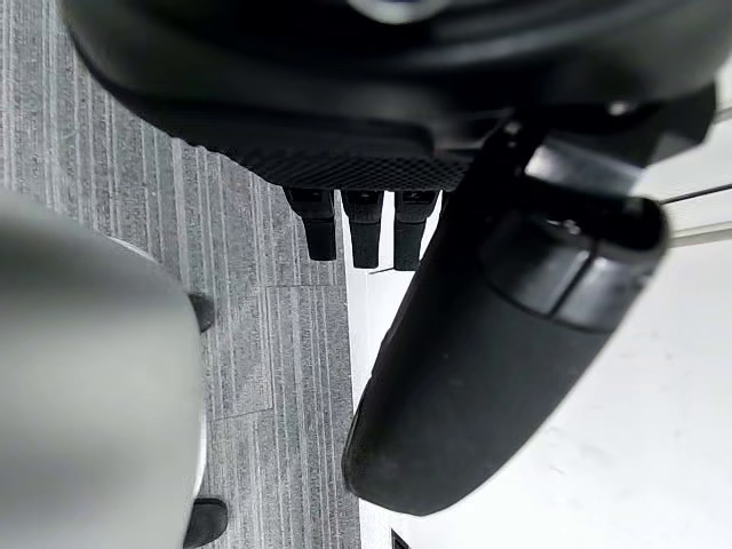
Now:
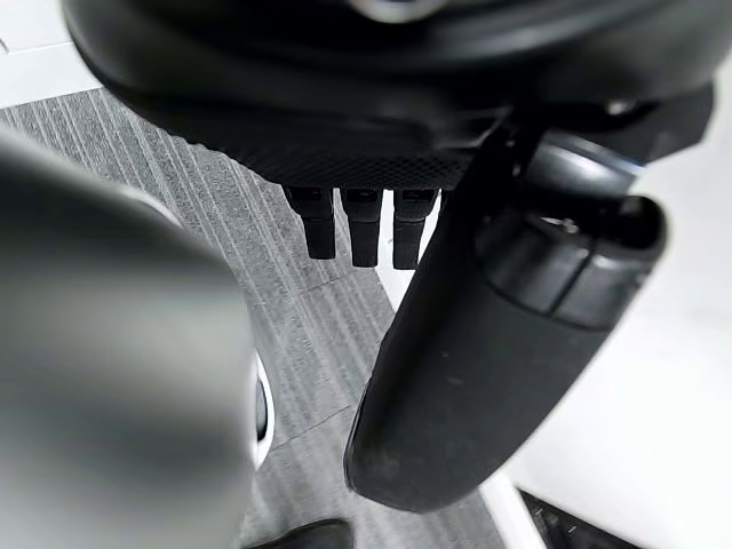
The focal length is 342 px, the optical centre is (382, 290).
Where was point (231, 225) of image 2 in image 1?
[228, 197]
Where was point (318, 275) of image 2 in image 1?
[292, 275]
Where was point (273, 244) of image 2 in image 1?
[261, 230]
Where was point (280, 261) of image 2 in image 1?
[262, 248]
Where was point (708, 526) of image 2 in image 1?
out of view
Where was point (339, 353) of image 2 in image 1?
[281, 356]
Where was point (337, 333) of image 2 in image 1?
[288, 336]
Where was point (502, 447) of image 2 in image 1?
on the gripper
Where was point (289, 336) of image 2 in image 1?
[241, 323]
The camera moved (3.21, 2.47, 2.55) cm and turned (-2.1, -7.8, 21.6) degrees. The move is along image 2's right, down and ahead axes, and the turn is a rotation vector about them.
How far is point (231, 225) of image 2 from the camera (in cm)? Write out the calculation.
Match in image 1: (228, 197)
Lens distortion: small
Corrected for the turn = (228, 197) rotated by (2.1, 7.8, -21.6) degrees = (255, 241)
Shift in x = 255 - 231 = 24 px
Pixels from centre = 255 - 382 = -127 px
Depth = (focal length * move right - pixels from centre * move ahead) / shift = (342 * 3.21 - (-127) * 2.55) / 24 = (1097.82 - (-323.85)) / 24 = 1421.67 / 24 = 59.2 cm
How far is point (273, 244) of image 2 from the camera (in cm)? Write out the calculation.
Match in image 1: (261, 230)
Lens distortion: small
Corrected for the turn = (261, 230) rotated by (2.1, 7.8, -21.6) degrees = (295, 259)
Shift in x = 295 - 273 = 22 px
Pixels from centre = 295 - 382 = -87 px
Depth = (focal length * move right - pixels from centre * move ahead) / shift = (342 * 3.21 - (-87) * 2.55) / 22 = (1097.82 - (-221.85)) / 22 = 1319.67 / 22 = 60.0 cm
